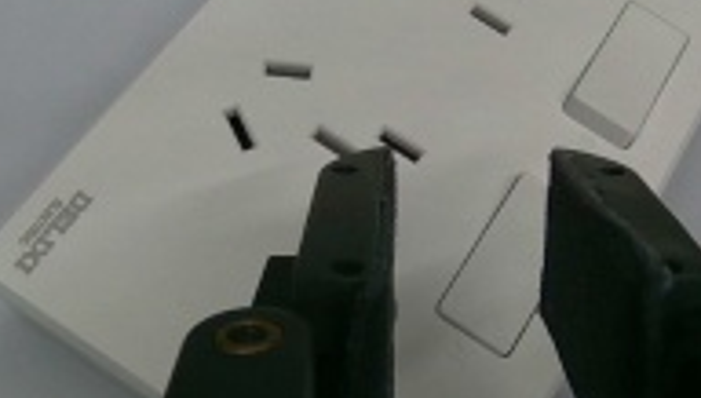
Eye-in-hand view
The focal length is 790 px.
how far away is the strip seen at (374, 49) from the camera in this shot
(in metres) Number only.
0.142
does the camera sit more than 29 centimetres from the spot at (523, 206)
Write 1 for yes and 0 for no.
0
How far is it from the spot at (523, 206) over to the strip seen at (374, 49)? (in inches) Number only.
1.5
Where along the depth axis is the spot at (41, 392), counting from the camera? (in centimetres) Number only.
14.0
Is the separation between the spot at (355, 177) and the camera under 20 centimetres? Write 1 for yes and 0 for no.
1
